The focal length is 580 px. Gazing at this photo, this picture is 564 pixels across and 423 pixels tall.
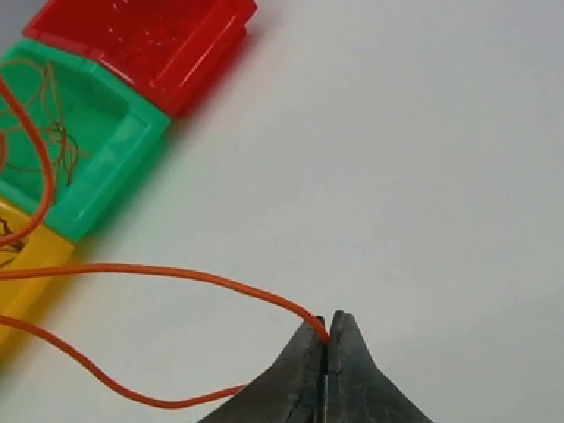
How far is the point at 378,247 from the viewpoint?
0.345 meters

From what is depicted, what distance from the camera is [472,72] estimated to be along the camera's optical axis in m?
0.378

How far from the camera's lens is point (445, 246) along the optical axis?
0.323 m

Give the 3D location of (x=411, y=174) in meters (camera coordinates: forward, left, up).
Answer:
(0.360, -0.082, 0.023)

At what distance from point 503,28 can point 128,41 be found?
1.197ft

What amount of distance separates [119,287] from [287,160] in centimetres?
15.6

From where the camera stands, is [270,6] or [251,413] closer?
[251,413]

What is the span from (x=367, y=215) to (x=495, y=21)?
16.3cm

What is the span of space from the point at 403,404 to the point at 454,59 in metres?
0.348

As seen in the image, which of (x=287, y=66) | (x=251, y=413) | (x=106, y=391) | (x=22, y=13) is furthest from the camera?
(x=22, y=13)

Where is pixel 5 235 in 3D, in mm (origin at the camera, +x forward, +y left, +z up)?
(490, 220, -20)

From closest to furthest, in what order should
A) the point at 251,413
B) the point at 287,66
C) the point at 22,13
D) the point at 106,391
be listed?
the point at 251,413 → the point at 106,391 → the point at 287,66 → the point at 22,13

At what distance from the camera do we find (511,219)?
0.310 meters

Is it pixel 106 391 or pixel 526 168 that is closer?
pixel 526 168

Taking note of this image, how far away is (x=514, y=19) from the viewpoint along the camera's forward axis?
1.255 feet

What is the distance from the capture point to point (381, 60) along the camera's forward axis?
0.427 m

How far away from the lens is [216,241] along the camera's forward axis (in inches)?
16.38

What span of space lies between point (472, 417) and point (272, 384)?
0.681 ft

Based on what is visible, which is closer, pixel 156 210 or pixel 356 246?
pixel 356 246

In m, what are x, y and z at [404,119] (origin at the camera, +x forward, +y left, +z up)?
(0.386, -0.082, 0.061)

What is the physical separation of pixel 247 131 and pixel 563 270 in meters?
0.262

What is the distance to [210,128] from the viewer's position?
485mm

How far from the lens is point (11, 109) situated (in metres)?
0.548
